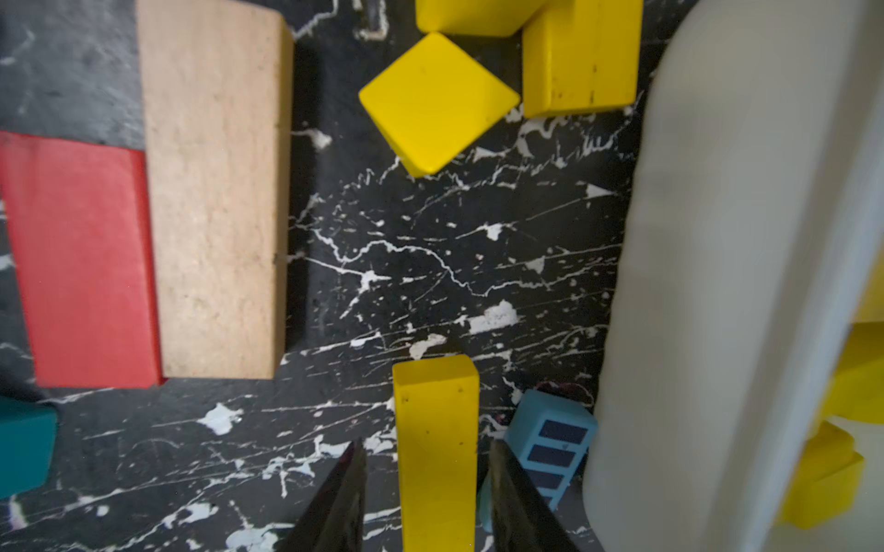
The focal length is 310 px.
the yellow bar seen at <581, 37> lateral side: Right.
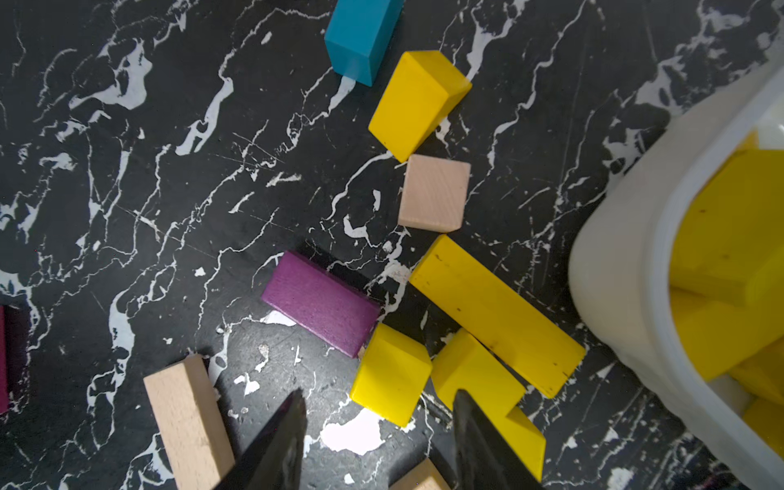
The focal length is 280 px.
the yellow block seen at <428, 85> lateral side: Right.
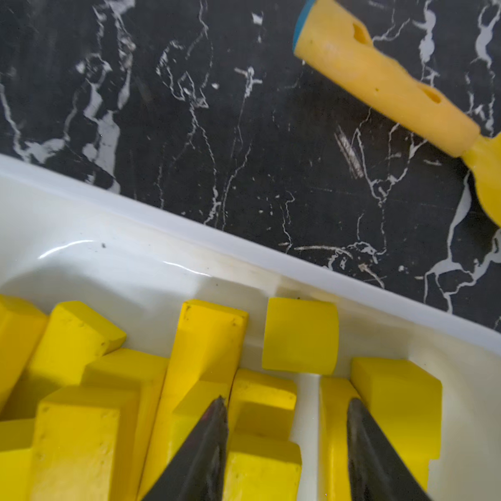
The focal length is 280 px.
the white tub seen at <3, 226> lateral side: Left.
